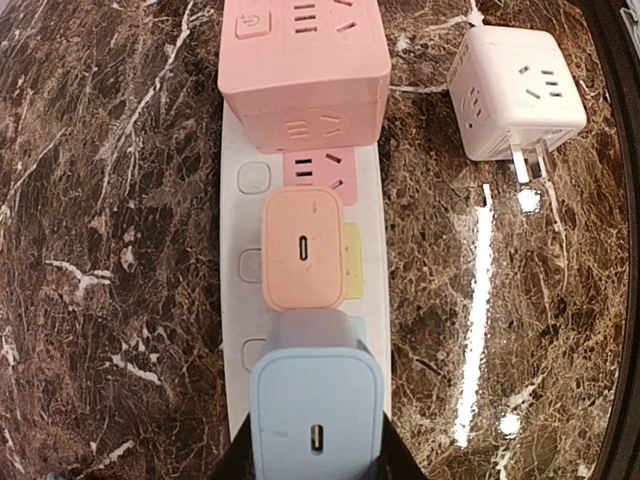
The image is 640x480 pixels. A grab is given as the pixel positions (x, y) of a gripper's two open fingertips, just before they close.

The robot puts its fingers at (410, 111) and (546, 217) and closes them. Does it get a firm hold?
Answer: No

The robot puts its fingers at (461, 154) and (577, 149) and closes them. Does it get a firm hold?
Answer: Yes

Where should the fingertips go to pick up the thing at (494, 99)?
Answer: [[438, 62], [568, 153]]

